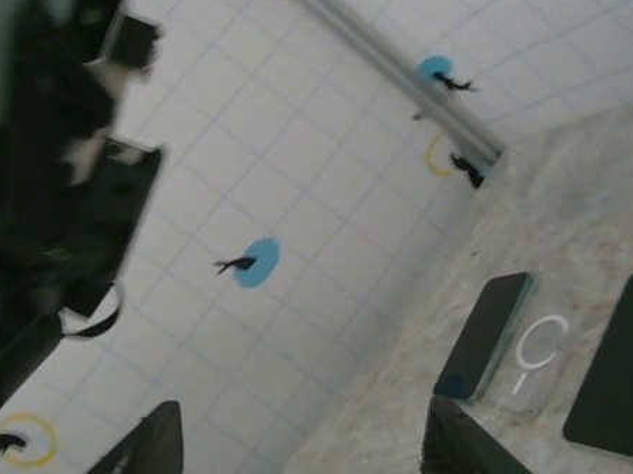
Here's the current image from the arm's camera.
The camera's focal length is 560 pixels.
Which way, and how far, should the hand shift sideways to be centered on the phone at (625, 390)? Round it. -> right: 21 cm
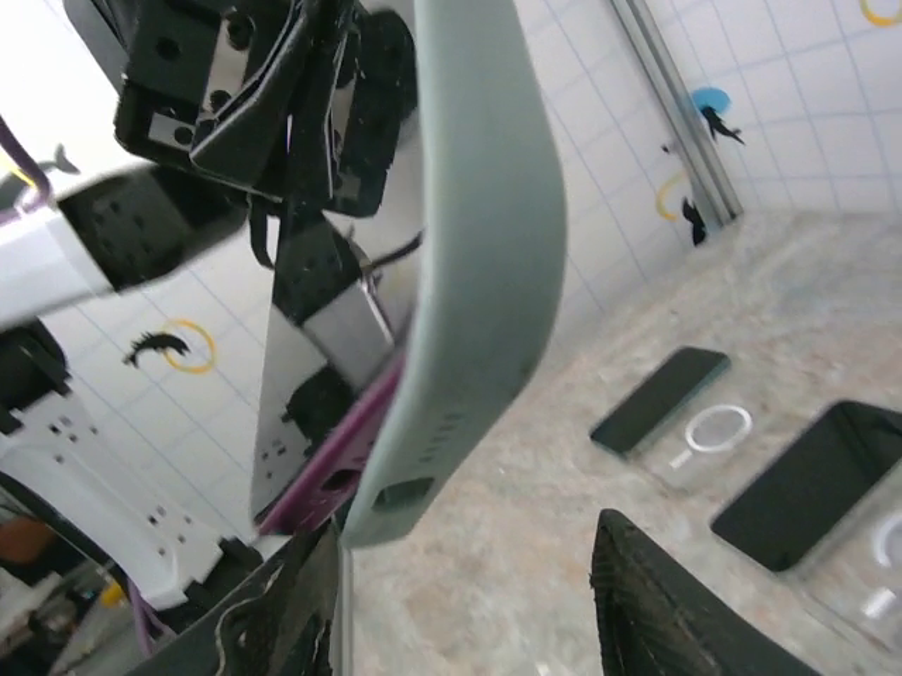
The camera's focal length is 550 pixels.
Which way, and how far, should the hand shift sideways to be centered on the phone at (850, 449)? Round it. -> right: 26 cm
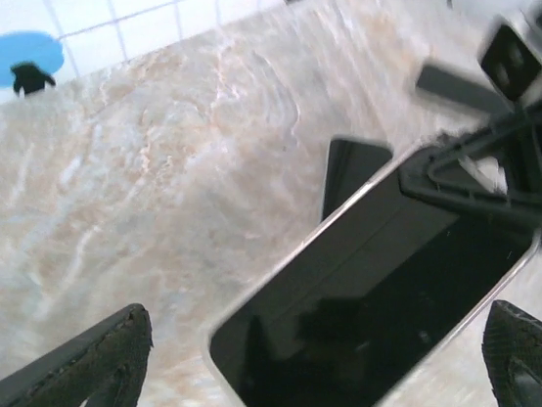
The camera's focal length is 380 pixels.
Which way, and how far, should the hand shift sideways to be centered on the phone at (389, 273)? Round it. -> right: 3 cm
